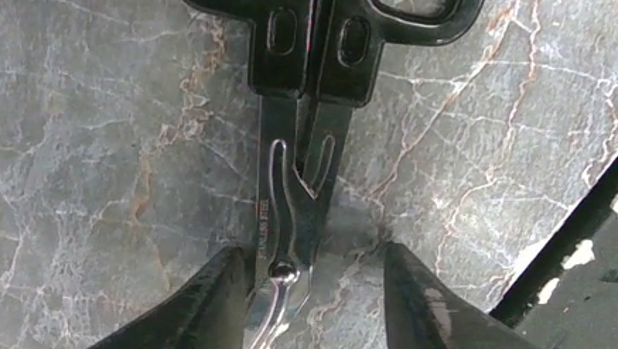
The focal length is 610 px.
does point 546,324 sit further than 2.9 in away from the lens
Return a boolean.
true
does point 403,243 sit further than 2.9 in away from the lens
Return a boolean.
true
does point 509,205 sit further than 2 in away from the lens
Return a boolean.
true
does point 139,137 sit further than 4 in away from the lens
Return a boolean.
true
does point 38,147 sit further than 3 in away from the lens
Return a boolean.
true
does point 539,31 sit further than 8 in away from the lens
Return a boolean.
false
